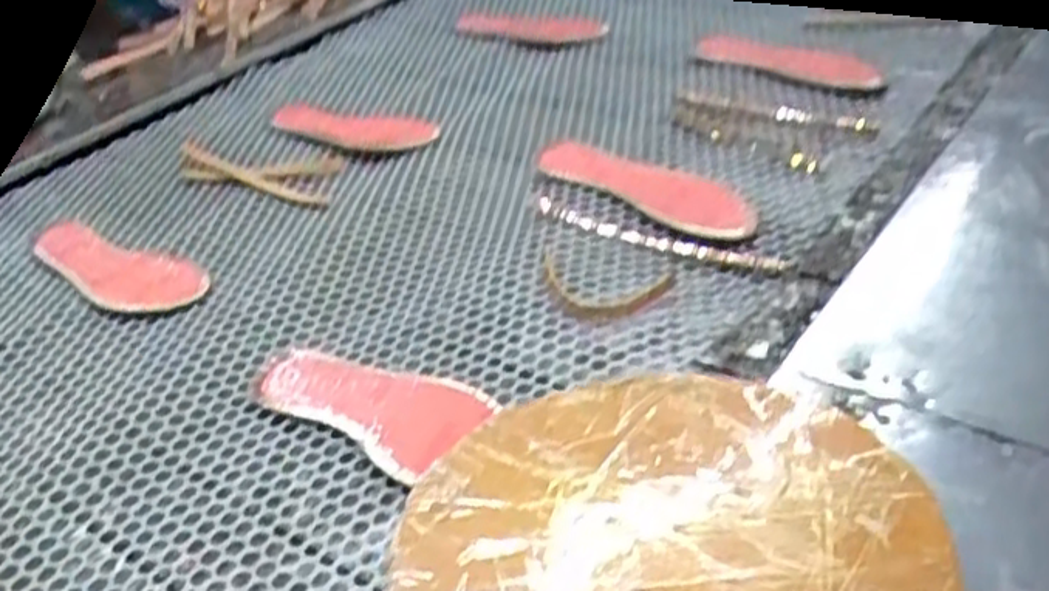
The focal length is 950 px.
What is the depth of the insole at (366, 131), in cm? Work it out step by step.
Endpoints: (271, 120), (435, 139)
Real span ≈ 18.3 cm
Span in the image = √((435 − 271)² + (139 − 120)²) = 165 px
Distance from the camera = focal length × real span ÷ span in the image = 950 × 18.3 ÷ 165 = 105.4 cm
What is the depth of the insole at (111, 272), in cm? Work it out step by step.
Endpoints: (34, 243), (198, 300)
Real span ≈ 15.8 cm
Span in the image = √((198 − 34)² + (300 − 243)²) = 174 px
Distance from the camera = focal length × real span ÷ span in the image = 950 × 15.8 ÷ 174 = 86.3 cm
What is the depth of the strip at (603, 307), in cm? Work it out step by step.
Endpoints: (542, 264), (673, 285)
Real span ≈ 10.1 cm
Span in the image = √((673 − 542)² + (285 − 264)²) = 133 px
Distance from the camera = focal length × real span ÷ span in the image = 950 × 10.1 ÷ 133 = 72.1 cm
